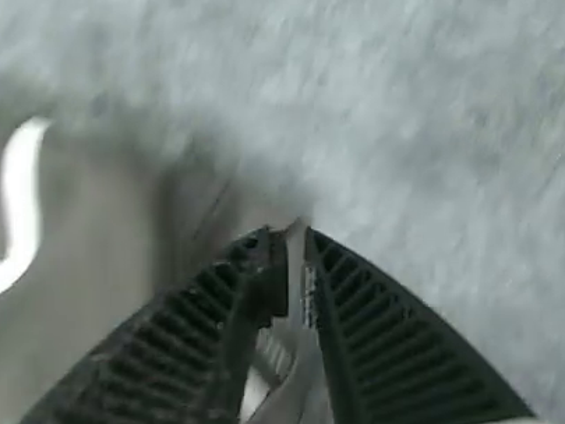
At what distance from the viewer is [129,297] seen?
18.0 centimetres

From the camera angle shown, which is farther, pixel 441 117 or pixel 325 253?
pixel 441 117

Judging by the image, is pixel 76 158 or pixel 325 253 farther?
pixel 76 158

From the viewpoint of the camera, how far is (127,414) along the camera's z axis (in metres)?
0.089

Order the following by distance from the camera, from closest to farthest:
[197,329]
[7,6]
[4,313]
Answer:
[197,329], [7,6], [4,313]

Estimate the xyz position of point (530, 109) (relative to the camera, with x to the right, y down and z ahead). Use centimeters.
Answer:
(6.6, -2.7, 16.3)

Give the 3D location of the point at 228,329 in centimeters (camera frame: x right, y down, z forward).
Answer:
(-0.9, 1.9, 10.5)

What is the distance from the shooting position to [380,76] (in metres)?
0.160

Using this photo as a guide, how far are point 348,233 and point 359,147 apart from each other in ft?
0.080

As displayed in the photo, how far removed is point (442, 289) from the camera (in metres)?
0.180

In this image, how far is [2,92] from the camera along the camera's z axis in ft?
0.533

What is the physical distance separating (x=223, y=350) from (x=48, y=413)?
2.5 cm

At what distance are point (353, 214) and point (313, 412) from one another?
59 mm

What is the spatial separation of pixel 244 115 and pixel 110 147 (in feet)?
0.116

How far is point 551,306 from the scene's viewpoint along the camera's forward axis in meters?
0.181

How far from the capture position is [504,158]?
0.167 meters

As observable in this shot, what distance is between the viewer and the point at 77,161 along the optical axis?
0.550 ft

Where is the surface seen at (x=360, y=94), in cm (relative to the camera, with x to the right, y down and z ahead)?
(2.0, -3.0, 16.1)

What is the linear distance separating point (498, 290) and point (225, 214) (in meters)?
0.080

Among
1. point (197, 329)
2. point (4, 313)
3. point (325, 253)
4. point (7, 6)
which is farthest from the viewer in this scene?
point (4, 313)

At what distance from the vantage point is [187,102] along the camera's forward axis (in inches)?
6.40

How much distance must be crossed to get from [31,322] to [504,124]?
5.48 inches
